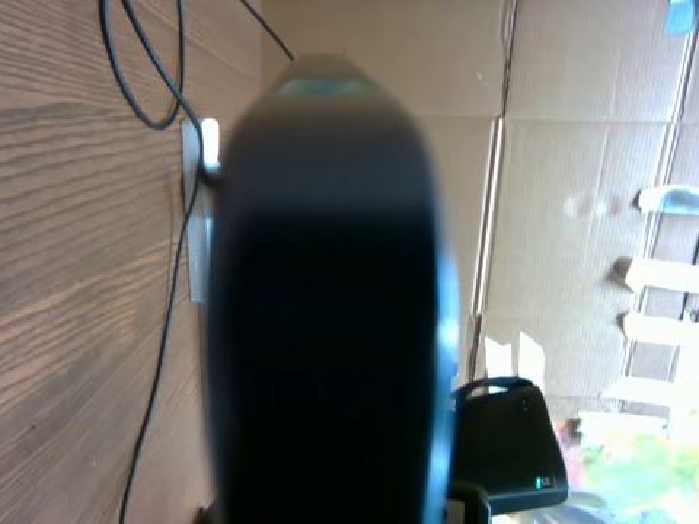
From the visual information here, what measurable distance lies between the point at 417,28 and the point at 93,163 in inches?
27.48

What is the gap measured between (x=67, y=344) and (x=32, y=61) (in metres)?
0.18

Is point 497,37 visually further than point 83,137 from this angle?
Yes

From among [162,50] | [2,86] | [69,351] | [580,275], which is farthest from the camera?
[580,275]

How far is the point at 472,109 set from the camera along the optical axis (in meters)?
0.89

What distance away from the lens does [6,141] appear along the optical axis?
24.4 cm

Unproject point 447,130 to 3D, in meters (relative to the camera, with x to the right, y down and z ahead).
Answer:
(0.183, -0.247, 0.897)

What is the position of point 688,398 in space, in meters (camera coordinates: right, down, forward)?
(0.704, 0.284, 1.012)

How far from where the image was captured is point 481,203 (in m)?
0.93

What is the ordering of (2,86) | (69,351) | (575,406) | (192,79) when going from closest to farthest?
(2,86) → (69,351) → (192,79) → (575,406)

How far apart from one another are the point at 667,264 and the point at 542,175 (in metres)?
0.30

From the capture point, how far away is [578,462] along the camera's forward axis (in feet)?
3.49

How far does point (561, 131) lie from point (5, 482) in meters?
0.94

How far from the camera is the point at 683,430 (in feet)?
3.39

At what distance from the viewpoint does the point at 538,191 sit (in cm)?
91.8

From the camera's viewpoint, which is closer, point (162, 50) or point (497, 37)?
point (162, 50)

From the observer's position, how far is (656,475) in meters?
1.06

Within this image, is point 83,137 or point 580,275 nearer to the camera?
point 83,137

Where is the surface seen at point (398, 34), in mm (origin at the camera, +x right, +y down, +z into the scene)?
(87, -410, 855)

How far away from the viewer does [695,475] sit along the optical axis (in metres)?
1.06

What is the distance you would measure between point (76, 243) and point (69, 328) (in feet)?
0.19

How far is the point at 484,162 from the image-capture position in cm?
91.0

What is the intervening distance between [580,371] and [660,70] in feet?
1.94
